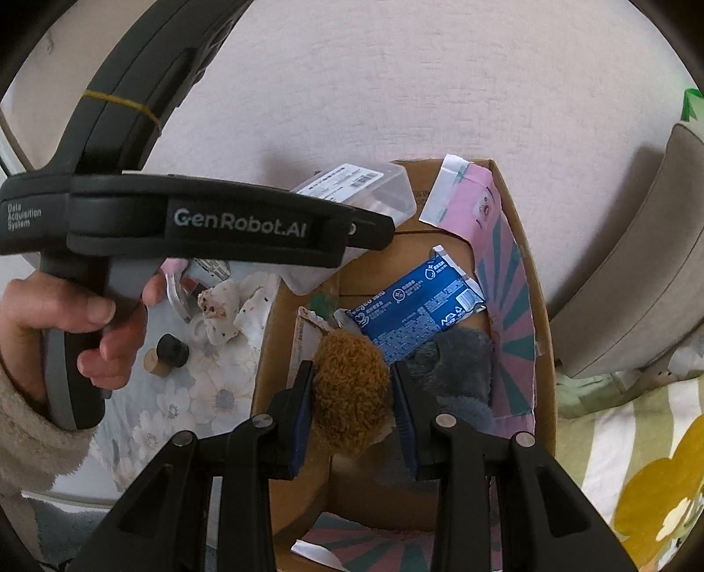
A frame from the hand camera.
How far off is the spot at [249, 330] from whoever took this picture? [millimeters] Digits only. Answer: 246
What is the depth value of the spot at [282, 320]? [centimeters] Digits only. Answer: 17.2
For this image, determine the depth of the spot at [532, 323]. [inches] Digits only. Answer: 5.3
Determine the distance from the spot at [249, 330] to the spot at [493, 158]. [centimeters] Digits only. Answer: 29.3
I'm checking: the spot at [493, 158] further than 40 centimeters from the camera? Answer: no
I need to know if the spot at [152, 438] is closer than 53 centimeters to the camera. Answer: yes
